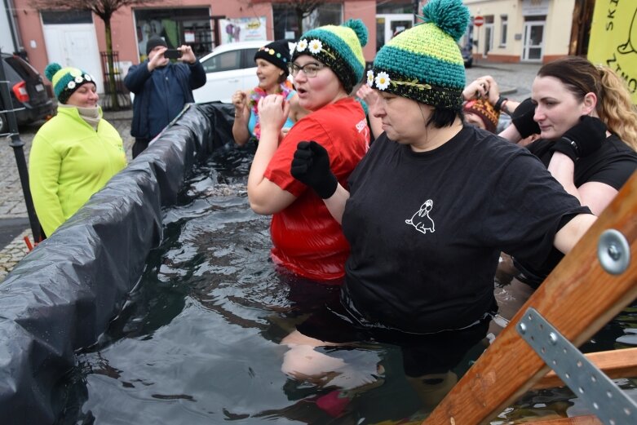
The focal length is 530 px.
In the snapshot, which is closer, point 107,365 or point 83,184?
point 107,365

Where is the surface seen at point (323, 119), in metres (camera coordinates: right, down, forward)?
(0.02, -0.40, 2.28)

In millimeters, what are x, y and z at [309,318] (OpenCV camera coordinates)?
(-42, 492, 2451)

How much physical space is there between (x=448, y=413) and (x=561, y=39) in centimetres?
3111

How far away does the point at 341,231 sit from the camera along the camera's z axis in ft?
8.13

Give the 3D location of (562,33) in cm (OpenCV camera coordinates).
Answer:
(1292, -947, 2797)

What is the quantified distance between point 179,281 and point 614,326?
2265mm

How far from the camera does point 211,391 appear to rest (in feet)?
6.84

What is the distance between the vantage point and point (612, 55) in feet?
13.9

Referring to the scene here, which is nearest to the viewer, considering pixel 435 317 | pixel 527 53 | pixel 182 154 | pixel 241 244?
pixel 435 317

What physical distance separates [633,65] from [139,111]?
4852 millimetres

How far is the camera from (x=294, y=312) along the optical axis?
8.33 feet

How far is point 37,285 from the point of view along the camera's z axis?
2.01 meters

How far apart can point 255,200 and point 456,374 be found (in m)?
1.10

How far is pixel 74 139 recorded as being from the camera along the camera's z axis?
149 inches

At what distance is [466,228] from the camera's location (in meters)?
1.76

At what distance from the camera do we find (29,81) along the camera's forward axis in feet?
37.2

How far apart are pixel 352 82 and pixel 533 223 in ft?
4.18

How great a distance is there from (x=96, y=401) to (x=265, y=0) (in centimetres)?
1978

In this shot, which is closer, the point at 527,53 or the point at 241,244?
the point at 241,244

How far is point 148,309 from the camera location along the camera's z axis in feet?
8.91

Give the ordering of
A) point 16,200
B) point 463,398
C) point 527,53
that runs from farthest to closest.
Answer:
1. point 527,53
2. point 16,200
3. point 463,398

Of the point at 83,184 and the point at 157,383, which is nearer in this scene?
the point at 157,383
